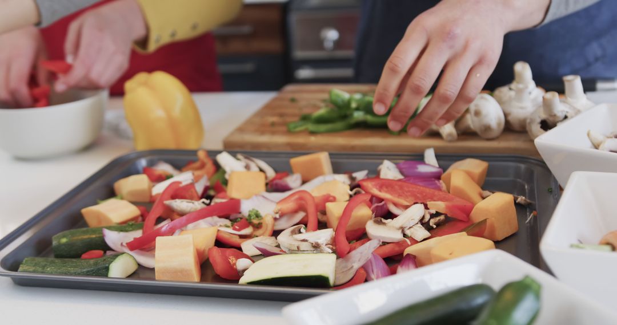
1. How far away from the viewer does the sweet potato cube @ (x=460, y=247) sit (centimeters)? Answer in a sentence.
In camera coordinates, the sweet potato cube @ (x=460, y=247) has a depth of 66.1 cm.
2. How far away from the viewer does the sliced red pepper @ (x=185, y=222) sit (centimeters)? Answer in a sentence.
In camera coordinates, the sliced red pepper @ (x=185, y=222) has a depth of 78.4 cm.
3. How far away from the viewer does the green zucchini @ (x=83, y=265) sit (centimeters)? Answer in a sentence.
In camera coordinates, the green zucchini @ (x=83, y=265) has a depth of 72.0 cm.
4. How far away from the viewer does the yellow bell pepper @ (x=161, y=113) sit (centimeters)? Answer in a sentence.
In camera coordinates, the yellow bell pepper @ (x=161, y=113) has a depth of 99.6 cm.
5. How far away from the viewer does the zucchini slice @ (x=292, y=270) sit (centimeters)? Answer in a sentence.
In camera coordinates, the zucchini slice @ (x=292, y=270) has a depth of 66.5 cm.
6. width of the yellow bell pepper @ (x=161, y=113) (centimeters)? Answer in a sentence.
The real width of the yellow bell pepper @ (x=161, y=113) is roughly 8.3 cm.
